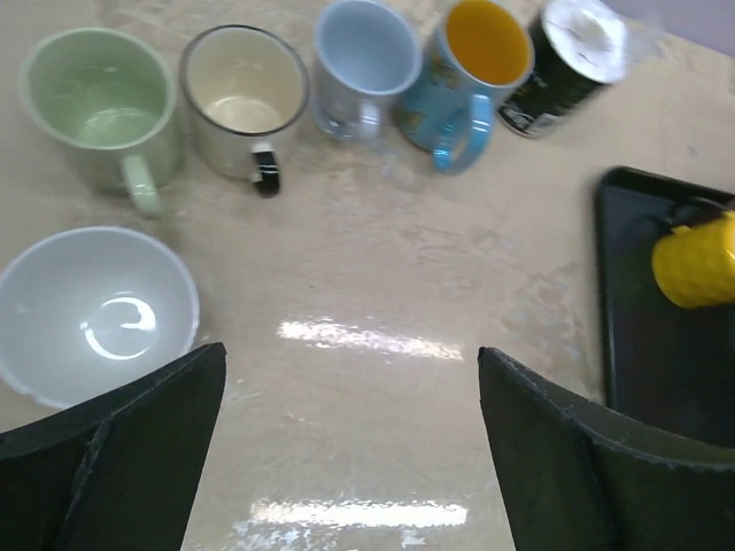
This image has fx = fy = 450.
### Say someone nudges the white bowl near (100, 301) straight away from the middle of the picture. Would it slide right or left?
left

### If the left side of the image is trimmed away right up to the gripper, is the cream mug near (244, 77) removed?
yes

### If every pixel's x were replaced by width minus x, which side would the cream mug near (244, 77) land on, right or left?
right

